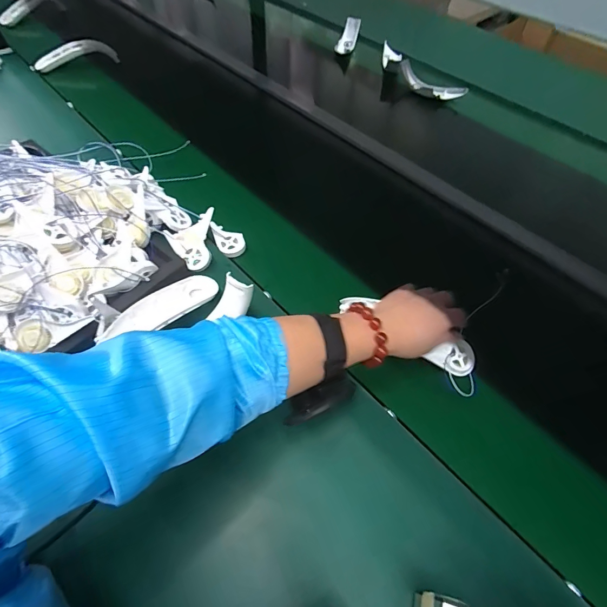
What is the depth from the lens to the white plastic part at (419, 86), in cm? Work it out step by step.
Opposite edges: (383, 44), (467, 93)
True size across the view ≈ 26.2 cm
Apparent size = √((467 − 383)² + (93 − 44)²) = 97 px
Focal length ≈ 360 px
Depth = focal length × true size ÷ apparent size = 360 × 26.2 ÷ 97 = 97.2 cm
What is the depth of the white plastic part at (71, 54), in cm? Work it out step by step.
Opposite edges: (32, 65), (116, 52)
True size across the view ≈ 22.3 cm
Apparent size = √((116 − 32)² + (65 − 52)²) = 85 px
Depth = focal length × true size ÷ apparent size = 360 × 22.3 ÷ 85 = 94.4 cm
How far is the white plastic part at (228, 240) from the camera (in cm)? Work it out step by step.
Opposite edges: (210, 231), (246, 246)
True size across the view ≈ 6.6 cm
Apparent size = √((246 − 210)² + (246 − 231)²) = 39 px
Depth = focal length × true size ÷ apparent size = 360 × 6.6 ÷ 39 = 60.9 cm
